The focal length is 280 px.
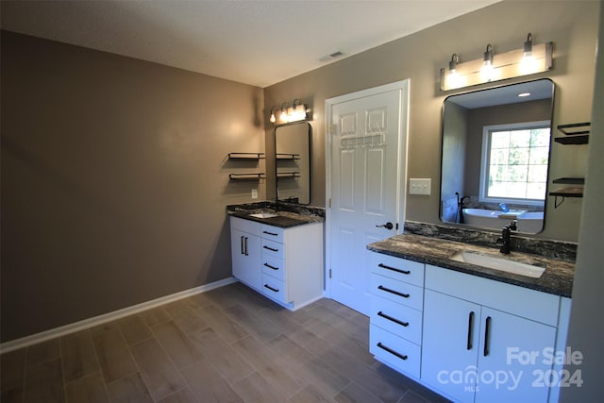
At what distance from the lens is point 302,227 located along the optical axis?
2873mm

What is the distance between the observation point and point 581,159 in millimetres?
1576

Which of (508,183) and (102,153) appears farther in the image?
(102,153)

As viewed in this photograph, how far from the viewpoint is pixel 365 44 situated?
2439mm

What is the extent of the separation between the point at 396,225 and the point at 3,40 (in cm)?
347

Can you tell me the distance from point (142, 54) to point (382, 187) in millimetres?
2575

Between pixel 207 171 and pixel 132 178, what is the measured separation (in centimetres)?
77

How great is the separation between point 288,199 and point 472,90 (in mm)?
2191

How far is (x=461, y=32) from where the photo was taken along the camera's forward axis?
1.96m

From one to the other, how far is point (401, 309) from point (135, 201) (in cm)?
264

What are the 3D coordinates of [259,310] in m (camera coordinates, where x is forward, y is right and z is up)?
(2.86, -0.44, -1.13)

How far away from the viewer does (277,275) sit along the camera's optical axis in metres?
2.84

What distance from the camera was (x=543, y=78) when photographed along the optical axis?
1659mm

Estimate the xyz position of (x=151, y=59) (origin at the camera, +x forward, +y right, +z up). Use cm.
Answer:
(277, -150, 141)

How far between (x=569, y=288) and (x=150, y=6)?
2861 millimetres

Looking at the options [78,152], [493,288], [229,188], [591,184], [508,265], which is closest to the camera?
[591,184]

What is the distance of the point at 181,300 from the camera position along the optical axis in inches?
123

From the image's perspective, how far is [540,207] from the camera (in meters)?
1.73

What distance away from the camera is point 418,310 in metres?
1.74

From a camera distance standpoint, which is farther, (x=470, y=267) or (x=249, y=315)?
(x=249, y=315)

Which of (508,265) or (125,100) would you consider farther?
(125,100)

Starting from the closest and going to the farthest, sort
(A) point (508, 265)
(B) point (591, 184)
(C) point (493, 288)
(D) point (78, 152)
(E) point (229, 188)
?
1. (B) point (591, 184)
2. (C) point (493, 288)
3. (A) point (508, 265)
4. (D) point (78, 152)
5. (E) point (229, 188)

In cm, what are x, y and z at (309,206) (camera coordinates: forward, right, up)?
(321, 8, -5)
